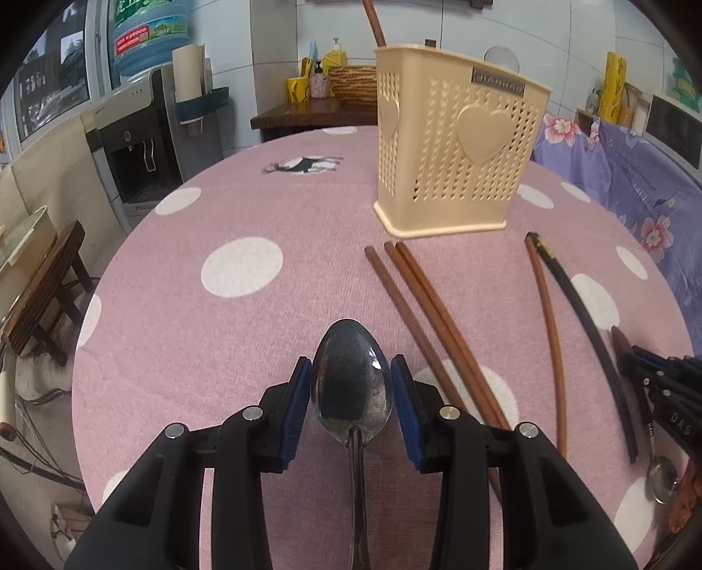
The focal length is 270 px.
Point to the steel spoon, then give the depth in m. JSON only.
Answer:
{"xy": [351, 386], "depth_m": 0.106}

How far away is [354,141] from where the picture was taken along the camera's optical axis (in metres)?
0.407

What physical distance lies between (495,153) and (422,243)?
3.95 inches

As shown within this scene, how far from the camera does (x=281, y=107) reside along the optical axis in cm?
74.6

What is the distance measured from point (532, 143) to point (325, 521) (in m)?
0.298

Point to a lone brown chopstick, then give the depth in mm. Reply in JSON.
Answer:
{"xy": [553, 333], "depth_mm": 152}

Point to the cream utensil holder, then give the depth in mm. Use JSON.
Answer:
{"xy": [456, 158], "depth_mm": 172}

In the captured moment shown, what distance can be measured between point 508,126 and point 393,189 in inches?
4.35

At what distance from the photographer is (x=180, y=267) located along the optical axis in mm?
201

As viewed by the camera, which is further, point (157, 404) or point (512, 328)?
point (512, 328)

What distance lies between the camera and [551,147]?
52.1 cm

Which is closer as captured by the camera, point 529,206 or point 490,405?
point 490,405

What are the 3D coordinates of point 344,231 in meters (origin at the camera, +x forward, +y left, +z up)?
(0.228, 0.006, 0.054)

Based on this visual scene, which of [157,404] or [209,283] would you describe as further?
[209,283]

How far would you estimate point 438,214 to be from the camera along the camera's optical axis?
214mm

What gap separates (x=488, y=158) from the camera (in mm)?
174

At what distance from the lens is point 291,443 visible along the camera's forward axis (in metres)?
0.074

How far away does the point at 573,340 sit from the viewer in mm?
151

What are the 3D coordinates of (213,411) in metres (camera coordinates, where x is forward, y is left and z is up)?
(0.124, 0.076, -0.064)

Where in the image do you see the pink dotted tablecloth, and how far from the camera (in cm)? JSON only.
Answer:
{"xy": [246, 307], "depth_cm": 17.3}

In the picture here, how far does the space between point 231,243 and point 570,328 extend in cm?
29.4
